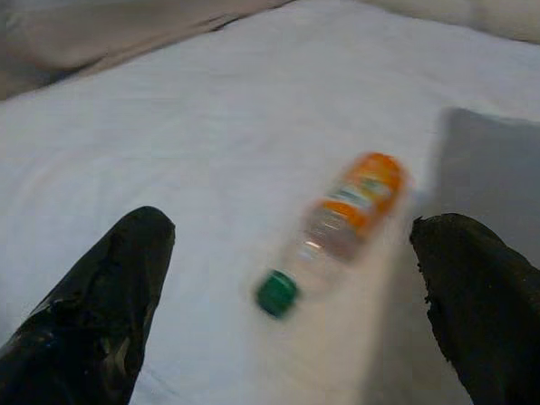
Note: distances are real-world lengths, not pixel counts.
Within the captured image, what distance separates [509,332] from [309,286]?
232 millimetres

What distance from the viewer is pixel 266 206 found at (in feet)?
1.14

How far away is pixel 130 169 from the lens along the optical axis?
0.36 meters

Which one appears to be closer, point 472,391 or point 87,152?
point 472,391

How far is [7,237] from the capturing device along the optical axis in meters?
0.30

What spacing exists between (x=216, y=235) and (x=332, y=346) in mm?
129

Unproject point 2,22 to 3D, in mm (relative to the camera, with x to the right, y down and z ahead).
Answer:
(-307, -207, 413)

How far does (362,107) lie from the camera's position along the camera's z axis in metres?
0.51

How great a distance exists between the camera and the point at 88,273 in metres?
0.07

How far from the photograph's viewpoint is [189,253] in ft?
1.00

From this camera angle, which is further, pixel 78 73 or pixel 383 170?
pixel 78 73

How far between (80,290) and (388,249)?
296 mm

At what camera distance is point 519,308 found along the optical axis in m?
0.06

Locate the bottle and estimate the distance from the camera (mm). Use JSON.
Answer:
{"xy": [340, 221], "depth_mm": 308}

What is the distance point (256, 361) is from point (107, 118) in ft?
1.04

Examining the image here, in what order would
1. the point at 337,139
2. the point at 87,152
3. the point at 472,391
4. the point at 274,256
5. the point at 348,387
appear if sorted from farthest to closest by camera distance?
the point at 337,139, the point at 87,152, the point at 274,256, the point at 348,387, the point at 472,391

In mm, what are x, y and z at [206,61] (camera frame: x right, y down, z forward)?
(-99, -218, 558)

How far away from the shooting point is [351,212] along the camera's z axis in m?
0.31
